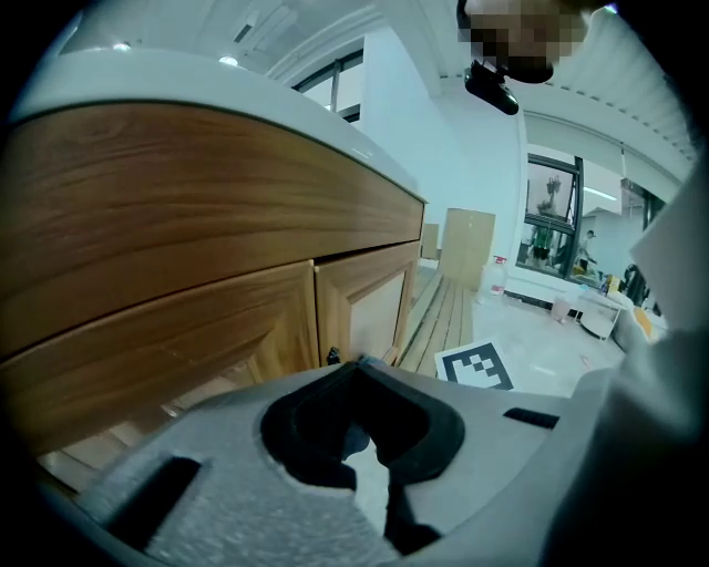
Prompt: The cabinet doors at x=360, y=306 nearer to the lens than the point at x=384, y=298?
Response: Yes.

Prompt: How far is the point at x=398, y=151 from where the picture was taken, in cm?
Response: 202.2 cm.

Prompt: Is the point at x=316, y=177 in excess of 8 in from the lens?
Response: No.

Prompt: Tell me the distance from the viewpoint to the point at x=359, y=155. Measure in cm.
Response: 11.3 cm.

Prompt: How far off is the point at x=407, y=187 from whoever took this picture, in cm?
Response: 20.1 cm.

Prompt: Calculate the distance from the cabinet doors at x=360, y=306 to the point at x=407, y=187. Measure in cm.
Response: 16.6 cm.

